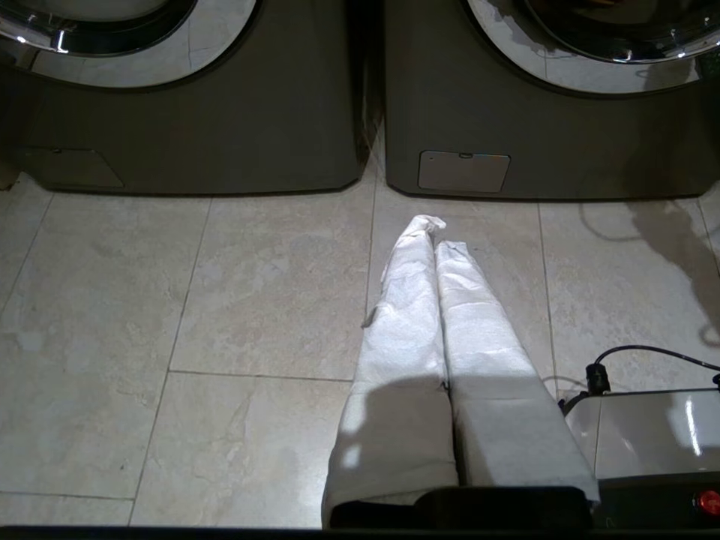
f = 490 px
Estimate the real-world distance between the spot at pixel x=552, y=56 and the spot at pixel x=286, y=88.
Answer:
Roughly 16.4 inches.
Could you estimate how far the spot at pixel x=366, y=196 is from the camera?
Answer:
Somewhere near 42.7 inches.
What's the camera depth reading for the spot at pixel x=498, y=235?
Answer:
Around 39.9 inches.
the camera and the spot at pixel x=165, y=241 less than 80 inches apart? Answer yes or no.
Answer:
Yes.
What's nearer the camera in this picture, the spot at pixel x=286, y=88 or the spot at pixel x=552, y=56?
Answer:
Should be the spot at pixel x=552, y=56.
